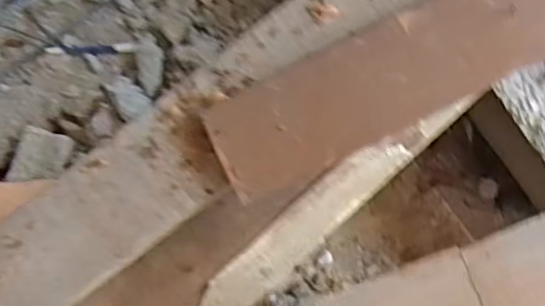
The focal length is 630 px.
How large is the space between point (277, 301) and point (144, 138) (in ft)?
1.26

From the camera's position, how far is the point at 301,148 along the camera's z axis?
2.173 feet

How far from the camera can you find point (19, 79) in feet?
3.48

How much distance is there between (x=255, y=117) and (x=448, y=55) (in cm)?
21.3

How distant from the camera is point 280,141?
0.66 meters

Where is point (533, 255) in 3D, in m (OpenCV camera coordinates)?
(0.213, 0.084, 0.508)

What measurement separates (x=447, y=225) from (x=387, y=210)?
0.09 m

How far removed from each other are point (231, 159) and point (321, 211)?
109mm

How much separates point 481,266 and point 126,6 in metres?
0.73

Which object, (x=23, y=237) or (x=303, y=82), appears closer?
(x=303, y=82)

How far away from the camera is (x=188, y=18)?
1.00 meters

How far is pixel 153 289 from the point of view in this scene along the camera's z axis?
877 mm

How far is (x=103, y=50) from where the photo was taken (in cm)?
103.1

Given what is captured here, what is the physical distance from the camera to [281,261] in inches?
25.80

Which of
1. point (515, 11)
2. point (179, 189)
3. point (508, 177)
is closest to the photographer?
point (515, 11)

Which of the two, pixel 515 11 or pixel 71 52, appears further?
pixel 71 52

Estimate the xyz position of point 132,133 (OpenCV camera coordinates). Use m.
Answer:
(-0.154, -0.022, 0.708)

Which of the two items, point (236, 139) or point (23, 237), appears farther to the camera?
point (23, 237)

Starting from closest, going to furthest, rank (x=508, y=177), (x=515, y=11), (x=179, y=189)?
1. (x=515, y=11)
2. (x=179, y=189)
3. (x=508, y=177)

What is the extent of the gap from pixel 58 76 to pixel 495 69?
69.8 cm

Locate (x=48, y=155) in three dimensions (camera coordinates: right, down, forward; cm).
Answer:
(-35.6, 0.4, 103.0)

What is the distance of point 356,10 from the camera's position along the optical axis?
673 millimetres

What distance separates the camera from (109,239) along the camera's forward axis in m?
0.72
